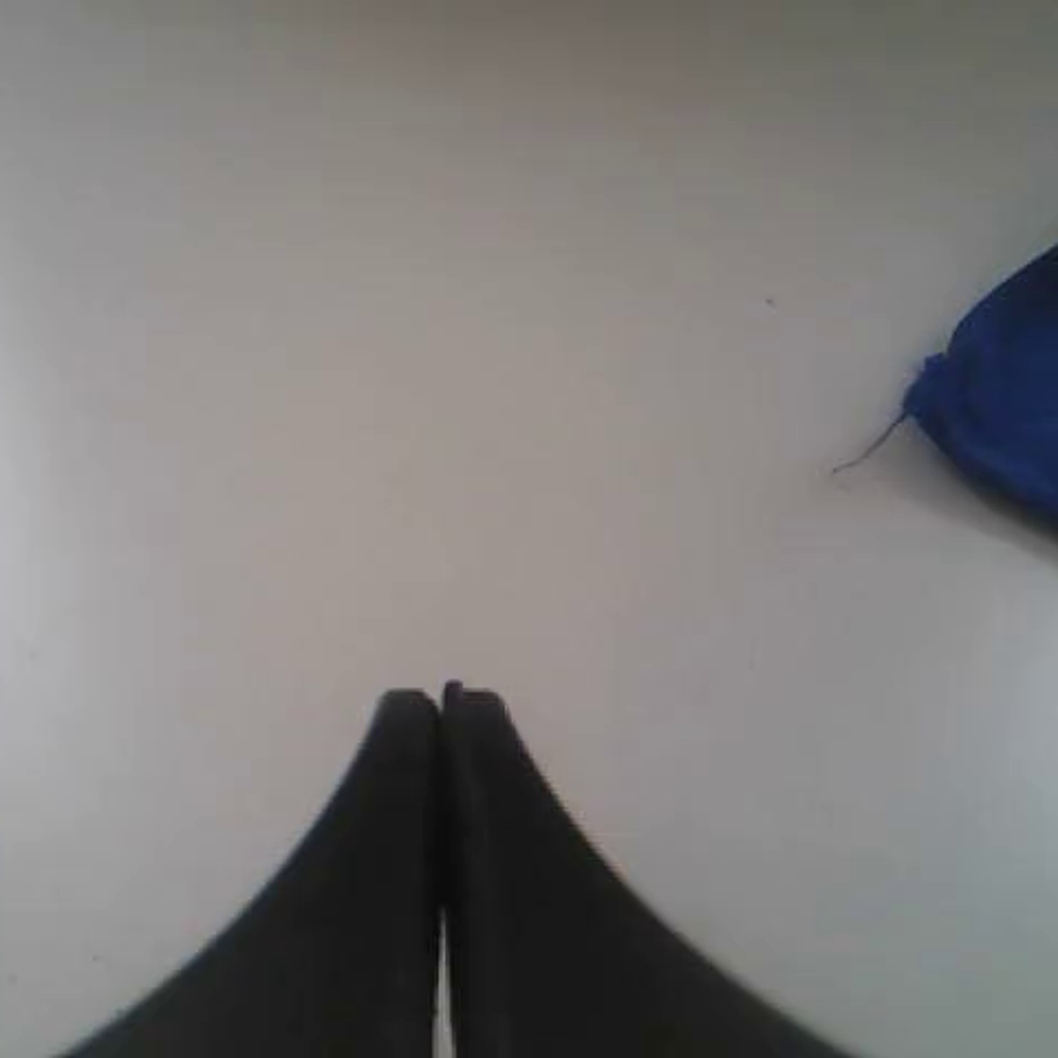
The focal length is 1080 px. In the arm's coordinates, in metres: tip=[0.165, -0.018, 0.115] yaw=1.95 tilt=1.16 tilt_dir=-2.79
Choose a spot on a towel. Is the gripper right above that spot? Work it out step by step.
Towel: pixel (1045, 422)
Spot straight below the gripper: below the picture
Gap right in the picture ≈ 0.189 m
Gap up in the picture ≈ 0.182 m
Picture right, in the arm's axes = (cos(yaw), sin(yaw)) = (cos(1.95), sin(1.95)) = (-0.370, 0.929)
Picture up, in the arm's axes = (-sin(yaw), cos(yaw)) = (-0.929, -0.370)
Move = gap right × picture right + gap up × picture up = 0.189 × (-0.370, 0.929) + 0.182 × (-0.929, -0.370) = (-0.239, 0.108) m
New position = tip + move = (0.165, -0.018) + (-0.239, 0.108) = (-0.074, 0.090) m
Length of the move = √((-0.239)² + 0.108²) = 0.262 m
Lined up (within 0.02 m)? 0.262 ≥ 0.02, so no
